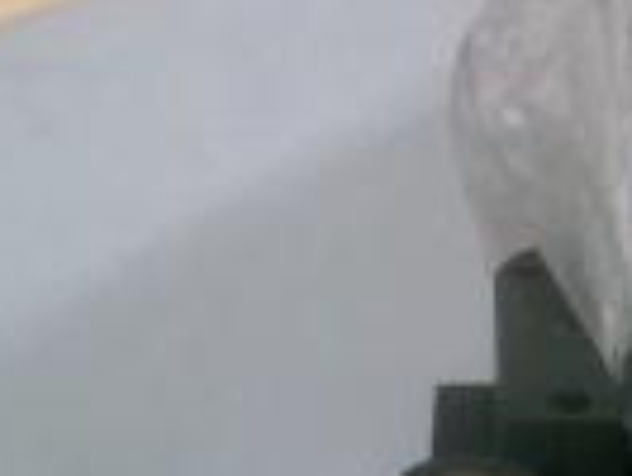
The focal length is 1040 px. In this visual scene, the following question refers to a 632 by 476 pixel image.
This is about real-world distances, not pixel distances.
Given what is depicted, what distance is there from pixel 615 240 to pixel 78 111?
285 mm

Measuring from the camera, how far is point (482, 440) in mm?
86

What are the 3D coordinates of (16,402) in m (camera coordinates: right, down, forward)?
(-0.075, 0.042, 0.280)

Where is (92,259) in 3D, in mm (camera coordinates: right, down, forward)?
(-63, 6, 315)

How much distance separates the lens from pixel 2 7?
0.422 metres

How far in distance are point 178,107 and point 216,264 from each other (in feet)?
0.249

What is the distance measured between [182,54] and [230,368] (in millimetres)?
144

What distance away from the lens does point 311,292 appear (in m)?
0.307

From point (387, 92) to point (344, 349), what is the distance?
0.118 m

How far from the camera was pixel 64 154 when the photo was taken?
0.347 meters

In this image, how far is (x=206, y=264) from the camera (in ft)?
1.032

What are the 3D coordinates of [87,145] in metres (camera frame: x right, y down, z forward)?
(-0.071, -0.030, 0.351)

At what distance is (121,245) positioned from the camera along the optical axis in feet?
1.047

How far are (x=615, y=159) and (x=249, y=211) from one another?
232mm

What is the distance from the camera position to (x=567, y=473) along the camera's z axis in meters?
0.079

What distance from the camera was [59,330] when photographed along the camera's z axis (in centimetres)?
29.7

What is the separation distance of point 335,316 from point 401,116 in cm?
9.5

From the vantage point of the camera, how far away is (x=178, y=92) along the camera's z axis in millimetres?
371
